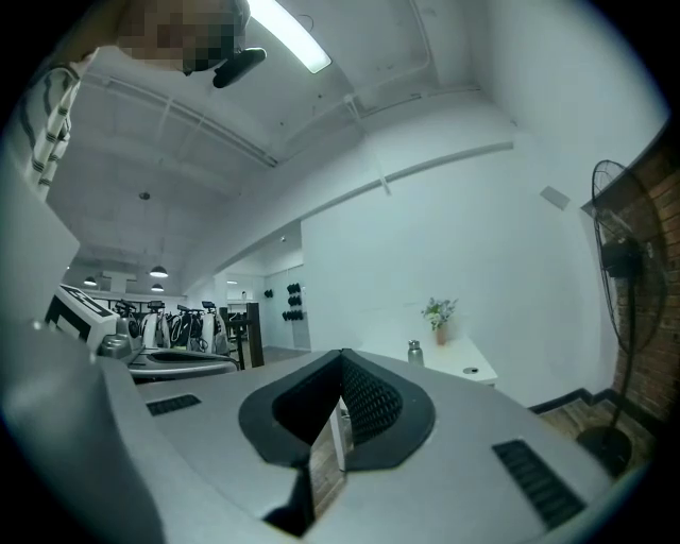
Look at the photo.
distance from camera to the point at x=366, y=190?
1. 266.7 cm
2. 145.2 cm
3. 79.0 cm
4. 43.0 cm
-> 2
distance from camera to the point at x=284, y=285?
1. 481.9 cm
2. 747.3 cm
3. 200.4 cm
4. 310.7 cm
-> 1
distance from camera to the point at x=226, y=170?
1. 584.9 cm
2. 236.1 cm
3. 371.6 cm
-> 2
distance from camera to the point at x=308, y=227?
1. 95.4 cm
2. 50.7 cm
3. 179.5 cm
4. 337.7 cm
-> 3
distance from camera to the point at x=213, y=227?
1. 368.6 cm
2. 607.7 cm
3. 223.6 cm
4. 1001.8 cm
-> 1
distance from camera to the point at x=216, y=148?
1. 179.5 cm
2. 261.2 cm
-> 1
